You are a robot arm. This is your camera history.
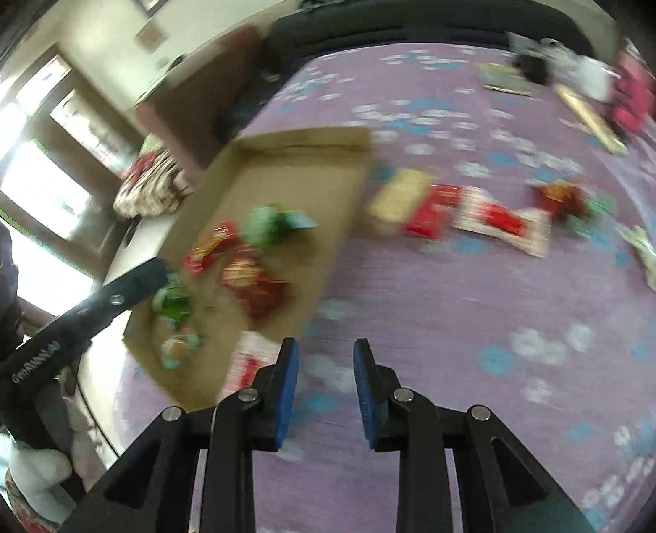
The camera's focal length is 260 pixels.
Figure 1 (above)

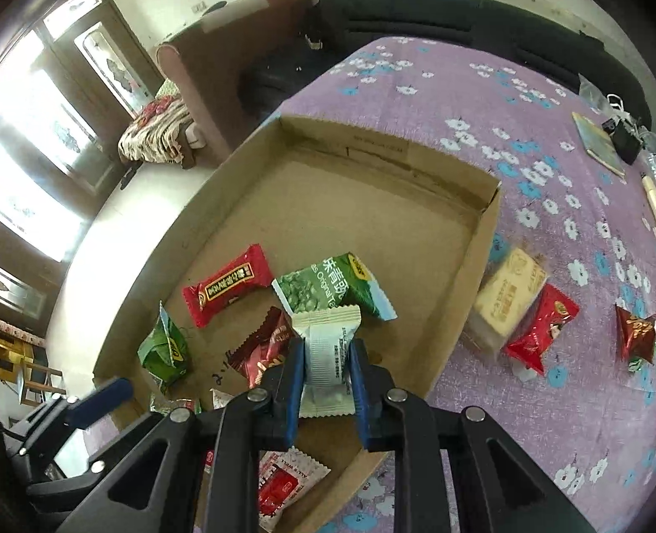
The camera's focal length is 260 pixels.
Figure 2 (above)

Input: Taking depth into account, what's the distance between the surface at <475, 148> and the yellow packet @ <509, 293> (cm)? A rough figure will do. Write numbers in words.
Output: fifteen centimetres
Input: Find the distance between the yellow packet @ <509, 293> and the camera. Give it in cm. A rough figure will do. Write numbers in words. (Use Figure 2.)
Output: fourteen centimetres
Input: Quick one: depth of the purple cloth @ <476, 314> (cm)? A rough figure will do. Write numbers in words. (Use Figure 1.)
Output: fifteen centimetres
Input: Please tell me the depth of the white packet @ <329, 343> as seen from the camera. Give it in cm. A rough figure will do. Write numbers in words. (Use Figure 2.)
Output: eleven centimetres
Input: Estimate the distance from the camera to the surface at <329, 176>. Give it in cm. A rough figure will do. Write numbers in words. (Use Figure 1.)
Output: twenty-five centimetres
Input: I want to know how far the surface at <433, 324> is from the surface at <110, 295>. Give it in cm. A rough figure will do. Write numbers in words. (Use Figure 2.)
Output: one hundred ninety-five centimetres
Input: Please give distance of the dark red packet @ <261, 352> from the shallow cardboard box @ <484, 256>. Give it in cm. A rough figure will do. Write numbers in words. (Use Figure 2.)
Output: thirteen centimetres
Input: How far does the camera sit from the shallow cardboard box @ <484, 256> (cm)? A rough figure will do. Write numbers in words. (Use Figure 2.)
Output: thirteen centimetres
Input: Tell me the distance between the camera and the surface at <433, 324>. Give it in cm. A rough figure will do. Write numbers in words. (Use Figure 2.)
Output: fifteen centimetres
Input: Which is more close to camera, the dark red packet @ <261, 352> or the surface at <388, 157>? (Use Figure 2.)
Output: the dark red packet @ <261, 352>
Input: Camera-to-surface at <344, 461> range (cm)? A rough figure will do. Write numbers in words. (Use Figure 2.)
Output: twelve centimetres
